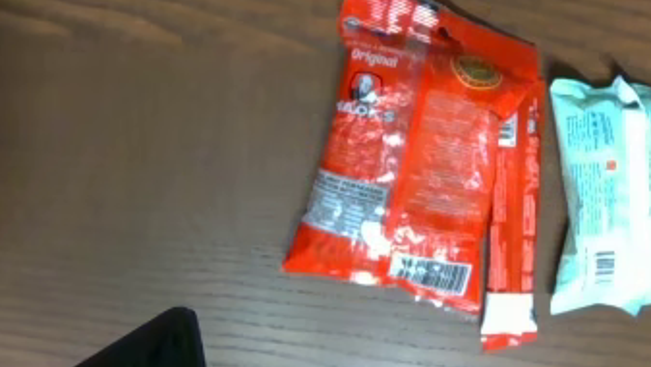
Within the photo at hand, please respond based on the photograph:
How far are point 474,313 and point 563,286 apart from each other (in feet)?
0.170

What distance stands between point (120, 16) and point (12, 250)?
0.462ft

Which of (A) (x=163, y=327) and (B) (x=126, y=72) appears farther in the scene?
(B) (x=126, y=72)

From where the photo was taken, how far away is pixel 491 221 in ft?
1.142

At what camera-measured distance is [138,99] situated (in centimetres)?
36.7

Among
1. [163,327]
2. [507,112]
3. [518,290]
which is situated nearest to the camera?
[163,327]

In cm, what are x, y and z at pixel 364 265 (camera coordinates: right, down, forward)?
(2.1, 4.3, 33.8)

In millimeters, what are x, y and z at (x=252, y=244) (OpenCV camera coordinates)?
(-39, 33, 369)

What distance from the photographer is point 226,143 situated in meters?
0.365

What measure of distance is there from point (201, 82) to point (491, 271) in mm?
194

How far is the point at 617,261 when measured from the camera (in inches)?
12.95

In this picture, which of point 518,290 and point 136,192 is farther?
point 136,192

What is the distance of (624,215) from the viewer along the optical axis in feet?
1.065

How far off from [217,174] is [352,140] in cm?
8.5

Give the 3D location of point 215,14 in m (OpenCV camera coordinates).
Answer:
(-0.061, -0.095, 0.359)

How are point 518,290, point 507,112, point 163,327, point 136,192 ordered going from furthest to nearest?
point 136,192
point 518,290
point 507,112
point 163,327

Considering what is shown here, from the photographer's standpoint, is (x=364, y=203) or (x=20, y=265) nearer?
(x=364, y=203)

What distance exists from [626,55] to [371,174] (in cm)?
16.9

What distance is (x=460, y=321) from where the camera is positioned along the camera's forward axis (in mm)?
365

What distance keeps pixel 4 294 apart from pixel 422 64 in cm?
26.0

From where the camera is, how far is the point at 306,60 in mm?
358

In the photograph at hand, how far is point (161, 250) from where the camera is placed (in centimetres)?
37.4

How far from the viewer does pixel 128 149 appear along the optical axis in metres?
0.370
